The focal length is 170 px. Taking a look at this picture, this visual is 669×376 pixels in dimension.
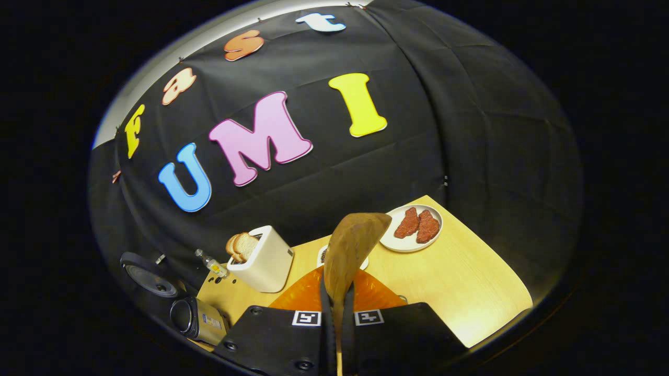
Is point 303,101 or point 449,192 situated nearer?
point 303,101

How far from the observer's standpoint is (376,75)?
539 mm

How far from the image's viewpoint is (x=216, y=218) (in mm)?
635

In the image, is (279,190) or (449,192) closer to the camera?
(279,190)

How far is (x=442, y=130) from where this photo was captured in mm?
621

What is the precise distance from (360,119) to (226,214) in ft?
2.410

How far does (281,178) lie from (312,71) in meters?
0.518

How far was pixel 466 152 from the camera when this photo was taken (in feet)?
1.846

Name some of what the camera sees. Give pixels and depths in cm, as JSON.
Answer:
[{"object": "wooden spoon", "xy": [353, 245], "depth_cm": 9.8}]

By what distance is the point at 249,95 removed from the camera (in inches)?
19.57

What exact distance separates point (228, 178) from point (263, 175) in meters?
0.164

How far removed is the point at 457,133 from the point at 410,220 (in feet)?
1.680

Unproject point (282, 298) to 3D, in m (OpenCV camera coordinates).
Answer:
(-0.031, 0.073, 0.078)

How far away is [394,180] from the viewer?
70.7cm

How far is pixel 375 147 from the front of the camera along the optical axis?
64.6cm

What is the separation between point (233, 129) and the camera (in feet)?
1.742

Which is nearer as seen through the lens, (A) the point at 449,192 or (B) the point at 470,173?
(B) the point at 470,173

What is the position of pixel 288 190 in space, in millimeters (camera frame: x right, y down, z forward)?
(-182, -6, 649)
